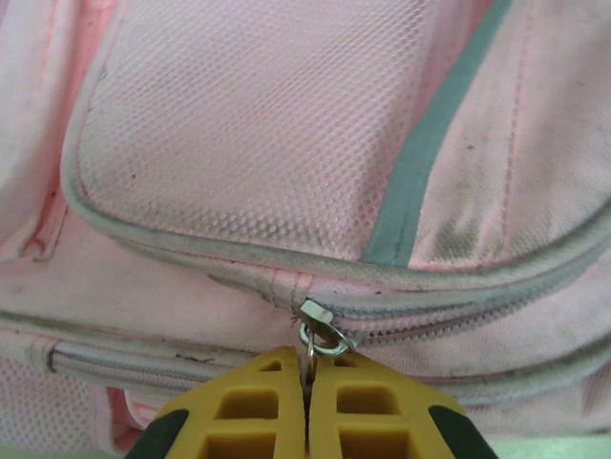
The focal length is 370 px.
> What's the distance from my viewpoint to the bag @ <258, 143> (cm)?
Roughly 9.3 centimetres from the viewpoint.
> Camera-to-point at <469, 171> range (cm)?
It's roughly 9.6 centimetres from the lens.
> Depth estimate for the point at <408, 159>, please. Use cm.
Somewhere near 9.0 centimetres.
> What distance is the point at <575, 438> from the camera at (cm)?
Around 10.5 centimetres.
> Say how far the bag @ <258, 143> is from the point at <48, 303>. Use cm.
I'd say 7.5 centimetres.
> Along the viewing direction, how far away is the point at <428, 303> (cm)?
Around 8.9 centimetres.
> The point at <399, 70> — depth (cm)?
9.6 centimetres or so.
